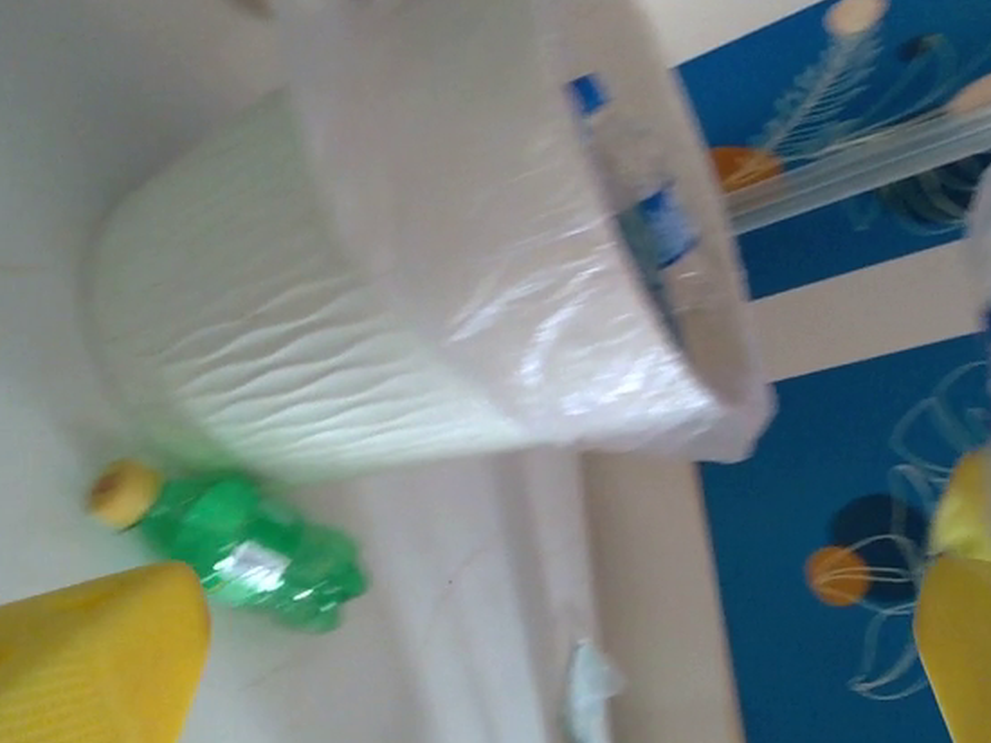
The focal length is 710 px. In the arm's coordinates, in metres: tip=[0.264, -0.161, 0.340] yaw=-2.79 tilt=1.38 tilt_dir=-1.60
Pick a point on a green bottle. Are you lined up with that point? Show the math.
Green bottle: at (254, 556)
Spot straight below the gripper: left of the picture
Error right in the picture ≈ 0.153 m
Error up in the picture ≈ 0.112 m
Picture right, in the arm's axes = (cos(yaw), sin(yaw)) = (cos(-2.79), sin(-2.79)) = (-0.939, -0.344)
Picture up, in the arm's axes = (-sin(yaw), cos(yaw)) = (0.344, -0.939)
Move = error right × picture right + error up × picture up = 0.153 × (-0.939, -0.344) + 0.112 × (0.344, -0.939) = (-0.105, -0.158) m
Target = tip + move = (0.264, -0.161) + (-0.105, -0.158) = (0.159, -0.319) m
Length of the move = √((-0.105)² + (-0.158)²) = 0.190 m
Lined up (within 0.02 m)? 0.190 ≥ 0.02, so no
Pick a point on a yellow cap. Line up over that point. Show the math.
Yellow cap: at (127, 487)
Spot straight below the gripper: left of the picture
Error right in the picture ≈ 0.085 m
Error up in the picture ≈ 0.123 m
Picture right, in the arm's axes = (cos(yaw), sin(yaw)) = (cos(-2.79), sin(-2.79)) = (-0.939, -0.344)
Picture up, in the arm's axes = (-sin(yaw), cos(yaw)) = (0.344, -0.939)
Move = error right × picture right + error up × picture up = 0.085 × (-0.939, -0.344) + 0.123 × (0.344, -0.939) = (-0.038, -0.145) m
Target = tip + move = (0.264, -0.161) + (-0.038, -0.145) = (0.226, -0.306) m
Length of the move = √((-0.038)² + (-0.145)²) = 0.150 m
Already lined up (within 0.02 m)? 0.150 ≥ 0.02, so no
